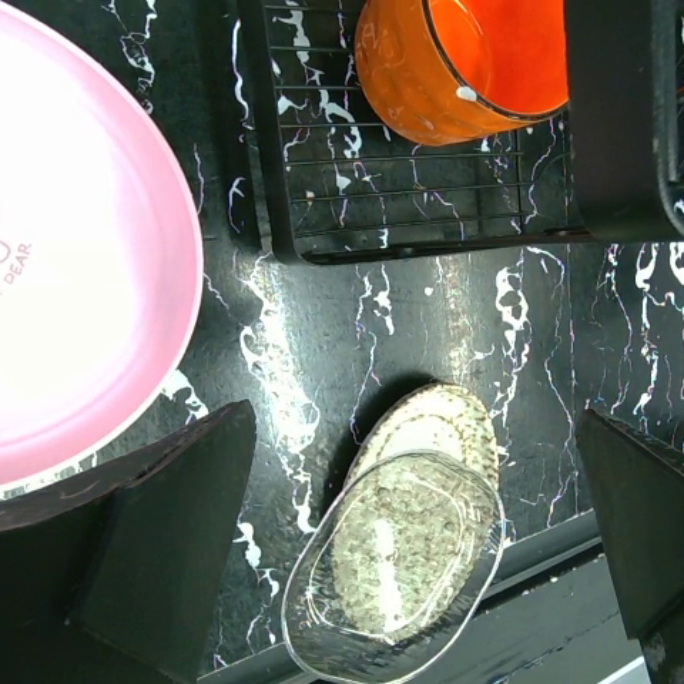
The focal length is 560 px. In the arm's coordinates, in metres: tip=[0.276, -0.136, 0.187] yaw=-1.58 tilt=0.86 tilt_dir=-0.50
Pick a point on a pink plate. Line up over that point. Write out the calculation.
Pink plate: pixel (54, 271)
Where the gripper would land: (268, 343)
Gap right in the image ≈ -0.095 m
Gap up in the image ≈ 0.037 m
Image right, in the arm's axes = (cos(yaw), sin(yaw)) = (cos(-1.58), sin(-1.58)) = (-0.009, -1.000)
Image up, in the arm's axes = (-sin(yaw), cos(yaw)) = (1.000, -0.009)
Move = gap right × image right + gap up × image up = -0.095 × (-0.009, -1.000) + 0.037 × (1.000, -0.009) = (0.038, 0.095) m
New position = tip + move = (0.276, -0.136) + (0.038, 0.095) = (0.314, -0.041) m
Length of the move = √(0.038² + 0.095²) = 0.102 m
Lined up before moving (within 0.02 m)? 0.102 ≥ 0.02, so no
